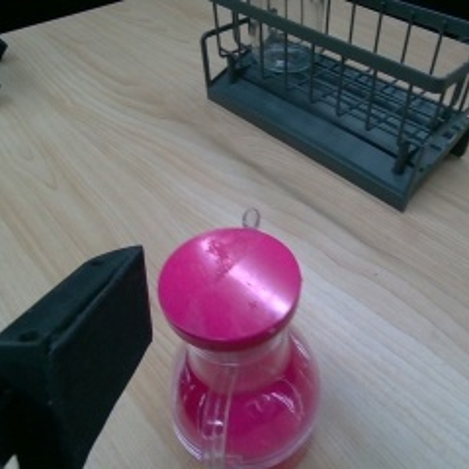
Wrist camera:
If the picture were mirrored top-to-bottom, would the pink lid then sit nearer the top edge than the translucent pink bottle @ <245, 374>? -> no
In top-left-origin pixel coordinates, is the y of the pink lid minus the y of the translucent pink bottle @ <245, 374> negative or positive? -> negative
